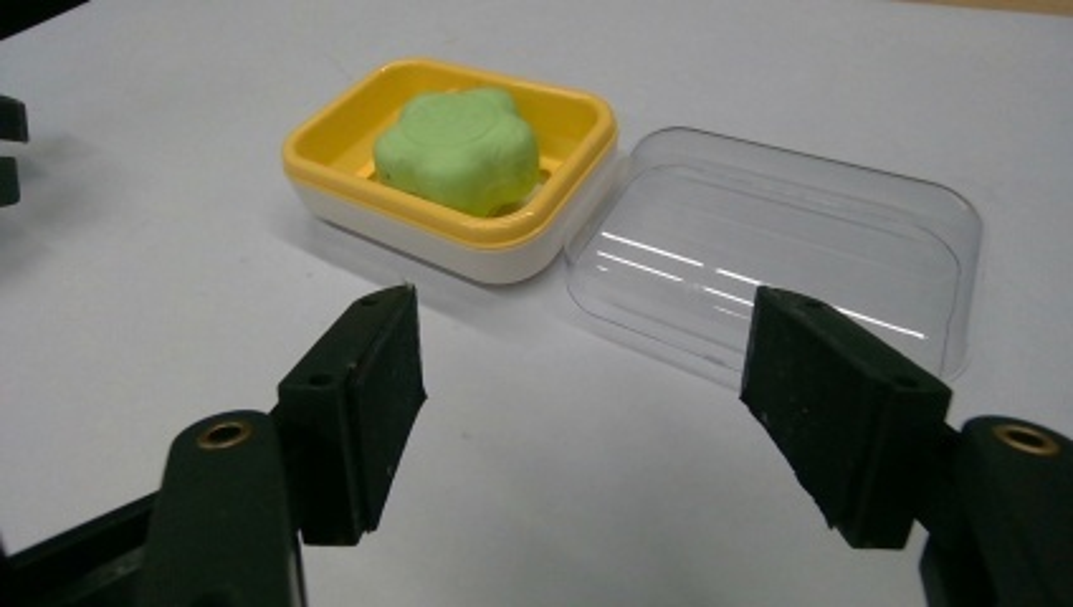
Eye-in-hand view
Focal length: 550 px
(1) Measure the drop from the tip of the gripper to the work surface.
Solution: 0.072 meters
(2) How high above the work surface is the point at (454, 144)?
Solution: 0.046 meters
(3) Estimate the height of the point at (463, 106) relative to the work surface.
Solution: 0.047 meters
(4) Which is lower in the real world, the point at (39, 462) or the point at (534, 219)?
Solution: The point at (39, 462)
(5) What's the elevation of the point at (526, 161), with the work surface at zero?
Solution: 0.035 meters
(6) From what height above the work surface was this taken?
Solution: 0.164 meters
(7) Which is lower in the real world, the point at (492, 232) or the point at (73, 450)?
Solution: The point at (73, 450)
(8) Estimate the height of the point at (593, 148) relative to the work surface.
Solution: 0.035 meters
